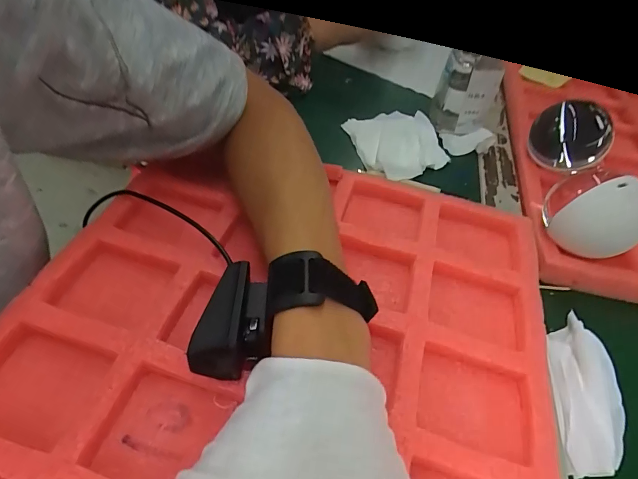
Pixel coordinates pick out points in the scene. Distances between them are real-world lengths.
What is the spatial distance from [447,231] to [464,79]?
260 millimetres

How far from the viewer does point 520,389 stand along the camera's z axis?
0.778 feet

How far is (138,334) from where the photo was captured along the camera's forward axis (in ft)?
0.769

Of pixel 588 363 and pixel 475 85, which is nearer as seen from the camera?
pixel 588 363

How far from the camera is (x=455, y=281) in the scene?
0.290m

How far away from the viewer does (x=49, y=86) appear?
0.750 ft

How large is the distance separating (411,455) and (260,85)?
11.40 inches

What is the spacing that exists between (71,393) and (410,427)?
19.0 centimetres

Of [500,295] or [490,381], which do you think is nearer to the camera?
[490,381]

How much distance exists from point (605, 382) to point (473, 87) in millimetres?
304

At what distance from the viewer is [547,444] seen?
21.9 centimetres

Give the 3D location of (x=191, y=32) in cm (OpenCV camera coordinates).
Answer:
(-9.1, -14.8, 27.7)

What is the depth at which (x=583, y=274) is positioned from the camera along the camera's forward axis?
328 mm

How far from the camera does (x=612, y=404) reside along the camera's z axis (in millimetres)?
262

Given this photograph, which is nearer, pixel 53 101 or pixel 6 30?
pixel 6 30

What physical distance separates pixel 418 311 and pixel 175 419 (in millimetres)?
165

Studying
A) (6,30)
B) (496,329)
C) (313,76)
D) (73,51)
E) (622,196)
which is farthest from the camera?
(313,76)

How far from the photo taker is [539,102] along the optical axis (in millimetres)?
552

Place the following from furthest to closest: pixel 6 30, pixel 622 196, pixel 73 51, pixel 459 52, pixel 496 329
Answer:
pixel 459 52 > pixel 622 196 > pixel 496 329 > pixel 73 51 > pixel 6 30

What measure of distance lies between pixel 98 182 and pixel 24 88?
120.5cm

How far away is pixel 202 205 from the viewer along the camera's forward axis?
0.329 metres

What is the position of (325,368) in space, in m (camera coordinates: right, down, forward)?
(0.003, 0.057, 0.171)

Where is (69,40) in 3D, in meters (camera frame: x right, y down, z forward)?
(-0.139, -0.111, 0.215)
